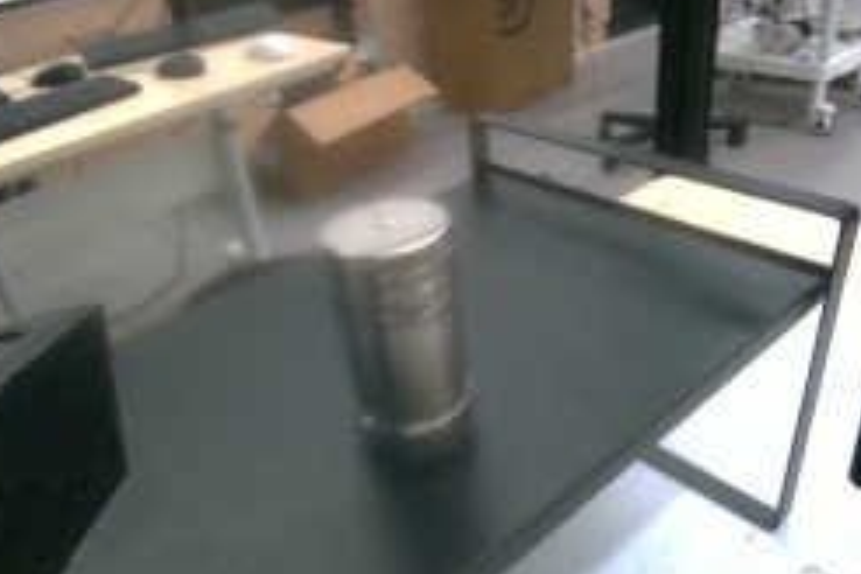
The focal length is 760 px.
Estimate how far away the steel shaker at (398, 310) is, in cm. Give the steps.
Real size ≈ 8.3 cm
Edges: (380, 199), (422, 451)
Size in pixels = sqrt((422 - 380)^2 + (451 - 199)^2) = 255 px
Depth = focal length * real size / size in pixels = 760 * 8.3 / 255 = 24.7 cm
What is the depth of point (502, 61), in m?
2.72
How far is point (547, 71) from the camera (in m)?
2.92
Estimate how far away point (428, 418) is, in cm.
24.6
